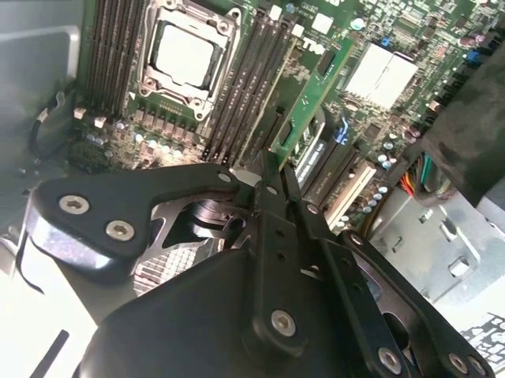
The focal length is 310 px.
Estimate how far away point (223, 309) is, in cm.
7.1
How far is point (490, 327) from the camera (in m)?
0.20
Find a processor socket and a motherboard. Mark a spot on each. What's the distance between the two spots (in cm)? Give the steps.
Processor socket: pixel (190, 46), depth: about 26.1 cm
Motherboard: pixel (271, 80), depth: about 27.5 cm
Difference across the image: about 7.3 cm
Depth difference = 27.5 - 26.1 = 1.4 cm
Straight-line distance = sqrt(difference across the image^2 + depth difference^2) = sqrt(7.3^2 + 1.4^2) = 7.4 cm
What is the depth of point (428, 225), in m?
0.26
